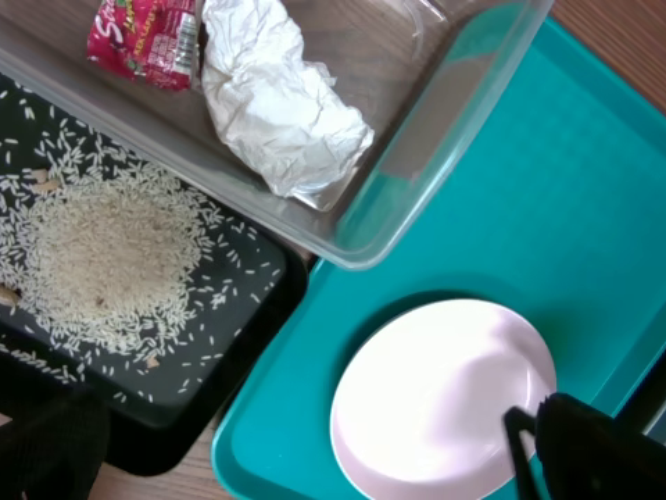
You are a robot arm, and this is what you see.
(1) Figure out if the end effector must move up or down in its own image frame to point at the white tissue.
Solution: Up.
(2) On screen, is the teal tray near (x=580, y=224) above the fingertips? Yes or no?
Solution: Yes.
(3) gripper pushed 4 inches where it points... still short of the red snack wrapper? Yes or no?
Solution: Yes.
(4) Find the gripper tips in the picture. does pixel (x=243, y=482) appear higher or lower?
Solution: Lower.
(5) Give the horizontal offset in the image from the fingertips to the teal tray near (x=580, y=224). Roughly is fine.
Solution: Right by 8 inches.
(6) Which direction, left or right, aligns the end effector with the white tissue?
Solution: Left.
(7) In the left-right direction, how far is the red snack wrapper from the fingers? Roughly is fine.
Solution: Left by 4 inches.
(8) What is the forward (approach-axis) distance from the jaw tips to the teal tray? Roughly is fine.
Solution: 10 inches.
